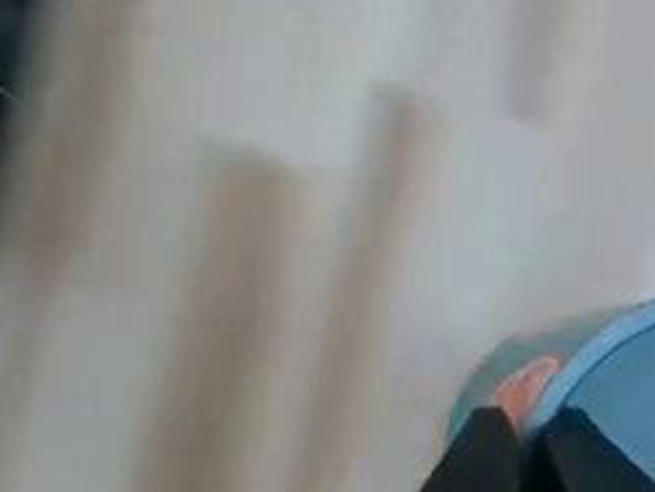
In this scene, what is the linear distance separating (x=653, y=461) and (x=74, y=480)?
0.165 meters

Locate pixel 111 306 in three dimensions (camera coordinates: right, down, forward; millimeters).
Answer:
(-56, 16, 232)

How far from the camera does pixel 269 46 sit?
0.240 metres

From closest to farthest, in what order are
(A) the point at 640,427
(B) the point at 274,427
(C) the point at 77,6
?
(A) the point at 640,427 < (B) the point at 274,427 < (C) the point at 77,6

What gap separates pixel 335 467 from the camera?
0.718 feet

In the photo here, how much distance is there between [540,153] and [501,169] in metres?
0.012

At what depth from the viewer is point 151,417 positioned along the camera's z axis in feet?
0.740

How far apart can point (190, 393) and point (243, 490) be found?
0.094 ft

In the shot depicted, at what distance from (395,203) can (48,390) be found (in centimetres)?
10.3

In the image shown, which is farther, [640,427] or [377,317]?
[377,317]

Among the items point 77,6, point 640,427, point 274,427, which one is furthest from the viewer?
point 77,6

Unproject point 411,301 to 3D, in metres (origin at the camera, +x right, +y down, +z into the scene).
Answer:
(0.023, 0.015, 0.224)

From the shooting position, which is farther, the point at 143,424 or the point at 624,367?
the point at 143,424

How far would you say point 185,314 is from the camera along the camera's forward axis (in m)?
0.229

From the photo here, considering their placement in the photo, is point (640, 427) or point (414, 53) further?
point (414, 53)

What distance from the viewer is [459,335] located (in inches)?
8.72

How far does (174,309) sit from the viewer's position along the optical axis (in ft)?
0.754

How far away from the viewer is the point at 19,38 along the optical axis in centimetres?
24.2

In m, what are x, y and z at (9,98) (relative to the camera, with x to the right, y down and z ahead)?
(-0.083, -0.038, 0.239)

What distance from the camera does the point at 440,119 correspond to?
232 millimetres

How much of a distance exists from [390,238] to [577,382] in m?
0.132

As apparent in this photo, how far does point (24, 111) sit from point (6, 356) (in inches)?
2.59

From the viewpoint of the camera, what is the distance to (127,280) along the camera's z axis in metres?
0.232
